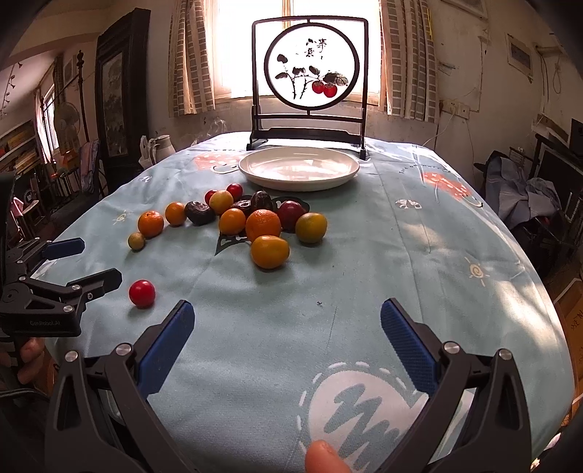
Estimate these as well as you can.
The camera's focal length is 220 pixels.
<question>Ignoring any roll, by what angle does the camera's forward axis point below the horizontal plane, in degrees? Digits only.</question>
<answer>36</answer>
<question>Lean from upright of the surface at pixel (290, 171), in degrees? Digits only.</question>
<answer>87</answer>
